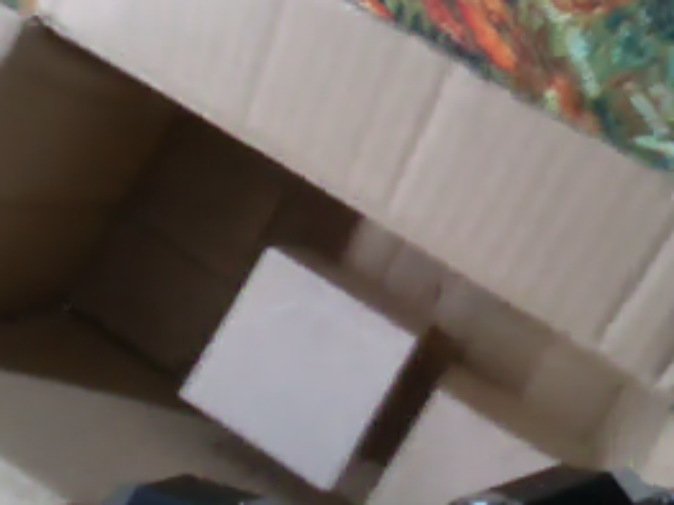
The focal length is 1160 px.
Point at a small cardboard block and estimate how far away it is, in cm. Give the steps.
Position in the image: (306, 367)
Edges: (254, 444), (346, 292)
Apparent size = sqrt((346 - 254)^2 + (444 - 292)^2) = 178 px
Physical size ≈ 5.8 cm
Depth = focal length * physical size / apparent size = 1160 * 5.8 / 178 = 37.8 cm
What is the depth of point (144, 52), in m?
0.307
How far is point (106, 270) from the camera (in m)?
0.451
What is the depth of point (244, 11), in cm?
28.6
